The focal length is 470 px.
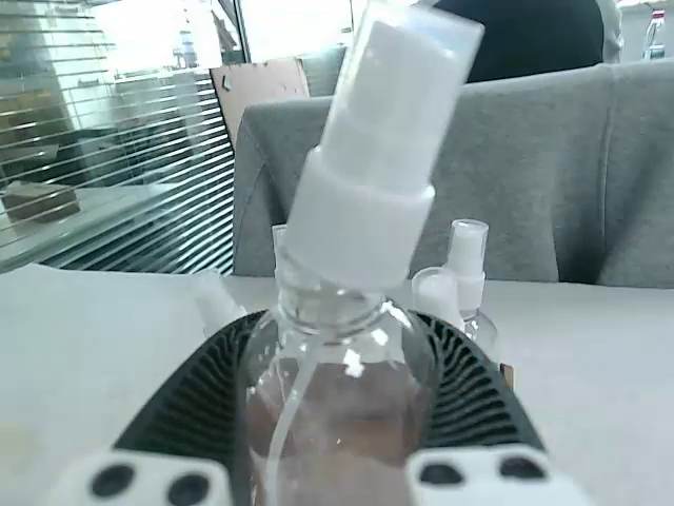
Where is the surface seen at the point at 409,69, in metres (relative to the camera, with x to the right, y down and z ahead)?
(0.010, -0.028, 0.073)

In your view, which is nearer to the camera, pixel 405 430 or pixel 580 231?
pixel 405 430

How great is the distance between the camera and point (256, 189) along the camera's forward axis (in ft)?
1.882

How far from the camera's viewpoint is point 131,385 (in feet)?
1.439

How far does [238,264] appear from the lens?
2.072ft

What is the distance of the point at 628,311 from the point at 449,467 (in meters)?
0.451

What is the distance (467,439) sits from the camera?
0.274ft

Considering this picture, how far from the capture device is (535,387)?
0.372 metres

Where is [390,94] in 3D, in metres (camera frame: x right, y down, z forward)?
(0.007, -0.025, 0.075)

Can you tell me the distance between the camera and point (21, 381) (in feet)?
1.513

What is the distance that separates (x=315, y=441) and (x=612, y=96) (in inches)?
16.51

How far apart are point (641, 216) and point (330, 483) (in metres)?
0.450

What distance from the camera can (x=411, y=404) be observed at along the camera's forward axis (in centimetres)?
10.4

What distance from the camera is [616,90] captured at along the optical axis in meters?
0.402

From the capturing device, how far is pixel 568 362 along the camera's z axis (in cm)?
39.4

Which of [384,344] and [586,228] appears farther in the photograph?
[586,228]

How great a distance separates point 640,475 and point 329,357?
0.943 feet

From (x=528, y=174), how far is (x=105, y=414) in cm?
43.7

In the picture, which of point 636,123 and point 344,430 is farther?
point 636,123

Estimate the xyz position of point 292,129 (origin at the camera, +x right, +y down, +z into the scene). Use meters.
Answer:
(-0.058, -0.136, 0.522)

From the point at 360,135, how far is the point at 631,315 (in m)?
0.457
